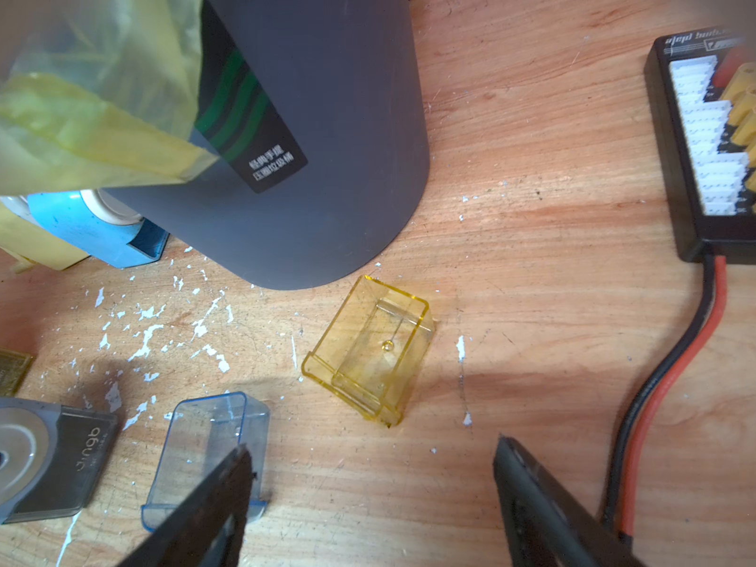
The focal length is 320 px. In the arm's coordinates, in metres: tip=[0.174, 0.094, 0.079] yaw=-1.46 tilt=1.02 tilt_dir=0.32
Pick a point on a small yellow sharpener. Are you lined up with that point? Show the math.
Small yellow sharpener: pixel (363, 361)
Spot straight below the gripper: (424, 463)
Gap right in the image ~ -0.033 m
Gap up in the image ~ 0.050 m
Image right, in the arm's axes = (cos(yaw), sin(yaw)) = (cos(-1.46), sin(-1.46)) = (0.111, -0.994)
Image up, in the arm's axes = (-sin(yaw), cos(yaw)) = (0.994, 0.111)
Move = gap right * image right + gap up * image up = -0.033 * (0.111, -0.994) + 0.050 * (0.994, 0.111) = (0.046, 0.038) m
Target = tip + move = (0.174, 0.094) + (0.046, 0.038) = (0.220, 0.132) m
Length of the move = sqrt(0.046**2 + 0.038**2) = 0.060 m
Lined up (within 0.02 m)? 0.060 >= 0.02, so no
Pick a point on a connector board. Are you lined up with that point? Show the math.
Connector board: pixel (734, 150)
Spot straight below the gripper: (424, 463)
Gap right in the image ~ 0.168 m
Gap up in the image ~ 0.126 m
Image right, in the arm's axes = (cos(yaw), sin(yaw)) = (cos(-1.46), sin(-1.46)) = (0.111, -0.994)
Image up, in the arm's axes = (-sin(yaw), cos(yaw)) = (0.994, 0.111)
Move = gap right * image right + gap up * image up = 0.168 * (0.111, -0.994) + 0.126 * (0.994, 0.111) = (0.144, -0.153) m
Target = tip + move = (0.174, 0.094) + (0.144, -0.153) = (0.318, -0.059) m
Length of the move = sqrt(0.144**2 + (-0.153)**2) = 0.210 m
Lined up (within 0.02 m)? 0.210 >= 0.02, so no
